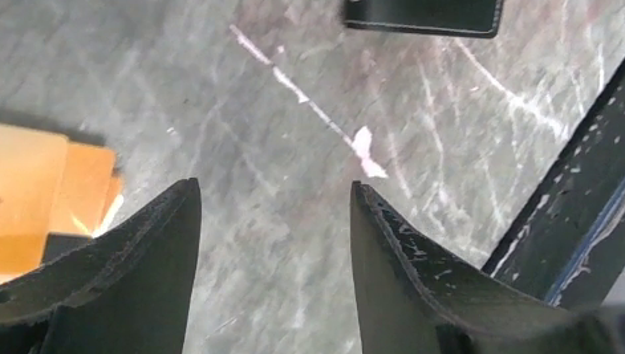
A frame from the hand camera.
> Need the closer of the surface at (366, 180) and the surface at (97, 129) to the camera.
The surface at (97, 129).
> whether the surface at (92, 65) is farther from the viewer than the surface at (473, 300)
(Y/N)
Y.
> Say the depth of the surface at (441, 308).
Approx. 2.9 inches.
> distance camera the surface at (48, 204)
Approx. 8.2 inches.
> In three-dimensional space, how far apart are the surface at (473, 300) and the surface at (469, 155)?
Approx. 10.1 inches.
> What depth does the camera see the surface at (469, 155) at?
Approx. 12.8 inches.
